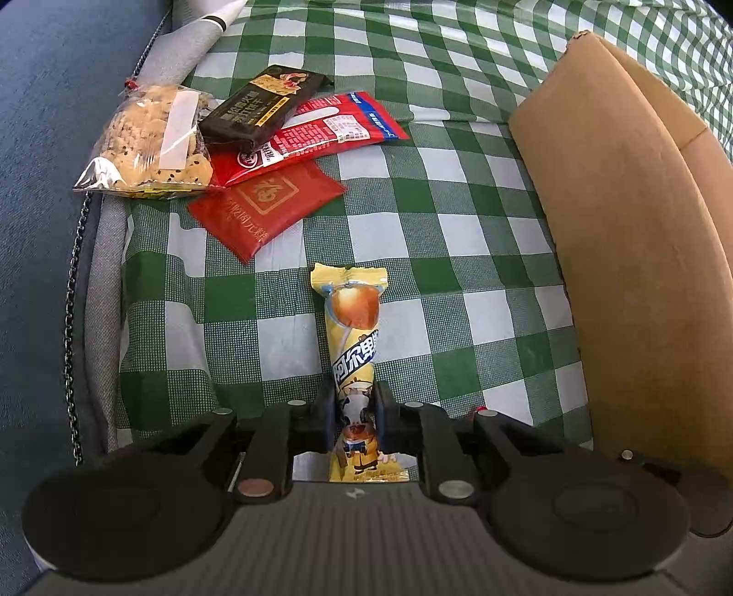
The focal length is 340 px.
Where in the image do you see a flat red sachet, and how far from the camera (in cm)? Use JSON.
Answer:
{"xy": [265, 211], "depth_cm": 18.4}

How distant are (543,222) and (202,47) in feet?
0.989

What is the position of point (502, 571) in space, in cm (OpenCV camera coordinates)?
(2.2, 4.1, 3.7)

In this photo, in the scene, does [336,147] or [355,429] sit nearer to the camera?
[355,429]

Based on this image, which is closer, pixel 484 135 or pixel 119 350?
pixel 119 350

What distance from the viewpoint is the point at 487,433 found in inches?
3.24

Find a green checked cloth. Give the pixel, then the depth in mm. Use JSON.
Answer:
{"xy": [403, 239], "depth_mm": 206}

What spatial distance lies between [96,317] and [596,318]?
308mm

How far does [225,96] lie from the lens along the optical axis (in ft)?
0.698

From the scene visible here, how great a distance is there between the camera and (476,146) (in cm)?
24.7

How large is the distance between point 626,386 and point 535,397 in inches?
2.65

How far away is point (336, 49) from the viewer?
0.792 feet

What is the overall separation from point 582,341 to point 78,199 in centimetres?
33.5

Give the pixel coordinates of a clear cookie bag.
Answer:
(150,141)

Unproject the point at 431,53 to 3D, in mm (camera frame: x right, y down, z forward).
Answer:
(76, -262, 276)

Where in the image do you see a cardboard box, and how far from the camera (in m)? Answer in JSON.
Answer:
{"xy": [641, 257], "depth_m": 0.153}

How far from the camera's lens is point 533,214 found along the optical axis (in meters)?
0.241

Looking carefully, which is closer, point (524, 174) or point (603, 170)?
point (603, 170)

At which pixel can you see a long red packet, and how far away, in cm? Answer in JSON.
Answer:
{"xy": [320, 133], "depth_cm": 19.8}

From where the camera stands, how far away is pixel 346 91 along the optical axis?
23.0 cm

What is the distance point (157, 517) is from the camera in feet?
0.149

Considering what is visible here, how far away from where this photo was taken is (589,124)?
0.173 m

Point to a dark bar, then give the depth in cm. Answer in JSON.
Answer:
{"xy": [265, 107], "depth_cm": 18.3}
